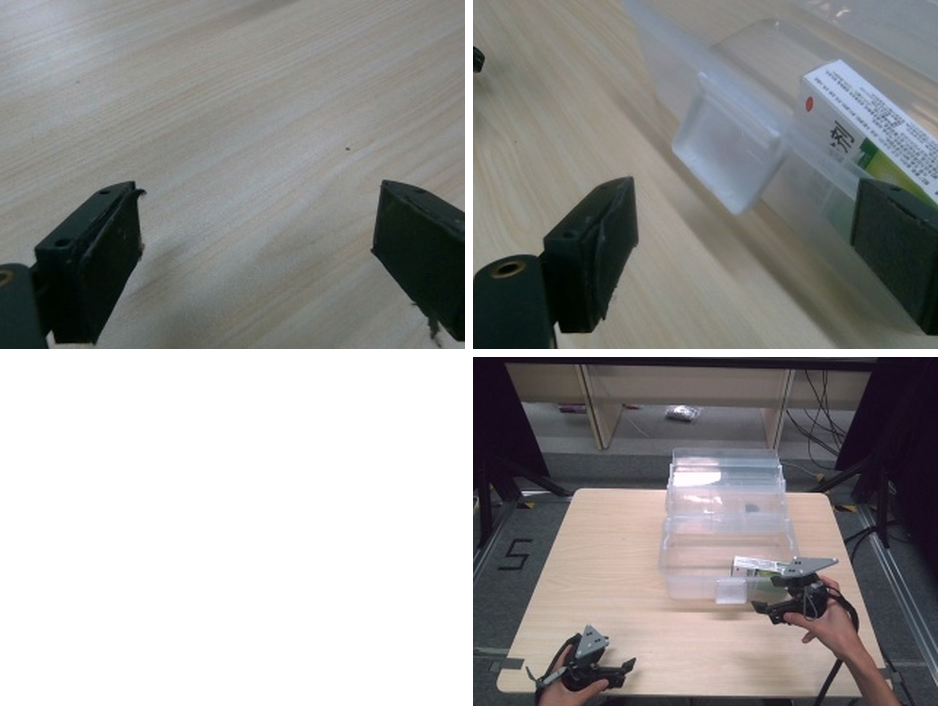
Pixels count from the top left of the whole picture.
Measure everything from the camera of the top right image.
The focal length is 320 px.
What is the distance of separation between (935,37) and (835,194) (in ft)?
0.886

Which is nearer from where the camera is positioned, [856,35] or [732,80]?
[732,80]

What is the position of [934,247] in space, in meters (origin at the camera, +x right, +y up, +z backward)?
(0.050, -0.016, -0.067)

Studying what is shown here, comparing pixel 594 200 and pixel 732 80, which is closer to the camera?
pixel 594 200

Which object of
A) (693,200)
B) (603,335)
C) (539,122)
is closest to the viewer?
(603,335)

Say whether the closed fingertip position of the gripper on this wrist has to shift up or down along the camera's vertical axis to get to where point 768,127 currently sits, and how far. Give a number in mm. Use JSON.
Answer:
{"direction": "up", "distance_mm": 29}

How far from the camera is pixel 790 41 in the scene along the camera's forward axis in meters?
0.335

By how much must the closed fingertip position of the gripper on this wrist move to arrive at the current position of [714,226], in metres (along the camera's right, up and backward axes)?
(-0.005, -0.032, -0.122)

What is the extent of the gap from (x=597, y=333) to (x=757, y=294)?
0.105 metres

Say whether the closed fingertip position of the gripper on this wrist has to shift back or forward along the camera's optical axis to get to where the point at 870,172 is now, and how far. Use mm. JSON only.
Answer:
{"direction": "forward", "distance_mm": 40}

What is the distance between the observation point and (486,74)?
1.135 feet

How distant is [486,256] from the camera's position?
23.6cm

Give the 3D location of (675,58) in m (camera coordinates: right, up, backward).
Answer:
(-0.021, 0.082, -0.225)

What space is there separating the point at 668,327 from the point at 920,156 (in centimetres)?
17.2

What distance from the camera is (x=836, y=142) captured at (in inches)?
6.60

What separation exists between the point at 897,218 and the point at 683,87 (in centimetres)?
19.5

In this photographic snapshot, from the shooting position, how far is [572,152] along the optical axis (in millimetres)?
282

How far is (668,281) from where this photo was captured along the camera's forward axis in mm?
216

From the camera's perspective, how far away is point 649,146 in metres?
0.278

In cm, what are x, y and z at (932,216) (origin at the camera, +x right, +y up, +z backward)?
(5.5, -1.0, -7.4)

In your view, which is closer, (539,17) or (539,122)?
(539,122)

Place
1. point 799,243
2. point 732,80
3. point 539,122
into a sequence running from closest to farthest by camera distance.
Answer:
point 732,80 → point 799,243 → point 539,122

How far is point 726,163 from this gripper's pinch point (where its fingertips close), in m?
0.071

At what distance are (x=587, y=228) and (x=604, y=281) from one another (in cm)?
1.4

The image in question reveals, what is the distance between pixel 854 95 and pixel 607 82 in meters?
0.248

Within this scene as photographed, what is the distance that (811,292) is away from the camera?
0.204 m

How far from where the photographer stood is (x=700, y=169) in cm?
19.5
